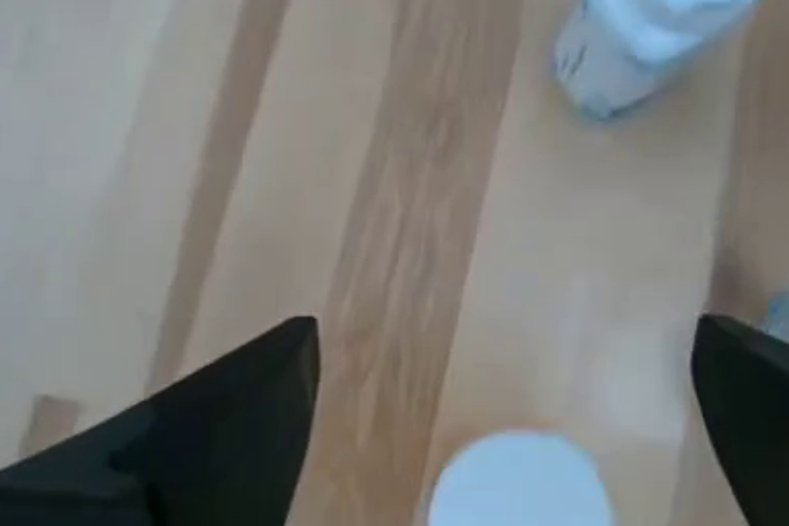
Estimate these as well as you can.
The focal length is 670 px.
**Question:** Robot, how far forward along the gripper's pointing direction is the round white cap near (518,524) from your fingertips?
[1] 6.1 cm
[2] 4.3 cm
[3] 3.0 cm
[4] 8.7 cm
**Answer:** 3

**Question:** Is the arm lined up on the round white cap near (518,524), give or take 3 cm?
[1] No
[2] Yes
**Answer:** 1

